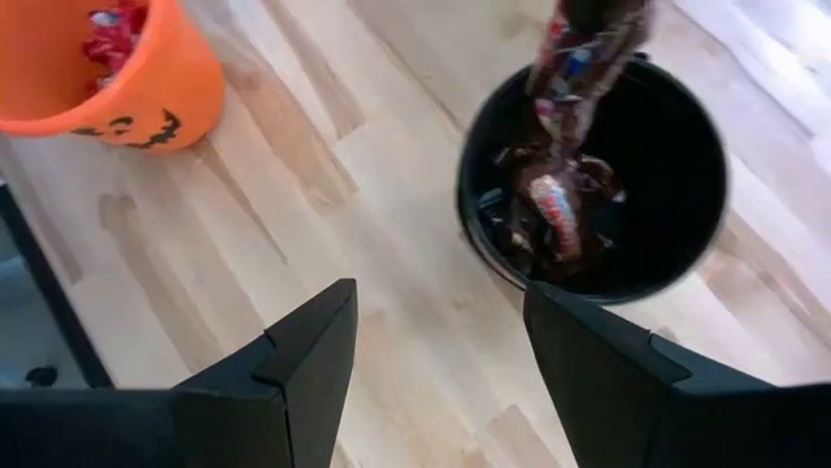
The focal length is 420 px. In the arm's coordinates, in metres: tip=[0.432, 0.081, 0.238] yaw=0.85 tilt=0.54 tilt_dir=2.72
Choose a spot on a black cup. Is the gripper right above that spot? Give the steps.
Black cup: pixel (600, 234)
Spot straight below the gripper: (479, 299)
Error right in the picture ≈ 0.092 m
Error up in the picture ≈ 0.048 m
Picture right, in the arm's axes = (cos(yaw), sin(yaw)) = (cos(0.85), sin(0.85)) = (0.660, 0.751)
Picture up, in the arm's axes = (-sin(yaw), cos(yaw)) = (-0.751, 0.660)
Move = error right × picture right + error up × picture up = 0.092 × (0.660, 0.751) + 0.048 × (-0.751, 0.660) = (0.025, 0.101) m
Target = tip + move = (0.432, 0.081) + (0.025, 0.101) = (0.457, 0.182) m
Distance to move = √(0.025² + 0.101²) = 0.104 m
Lined up (within 0.02 m)? 0.104 ≥ 0.02, so no
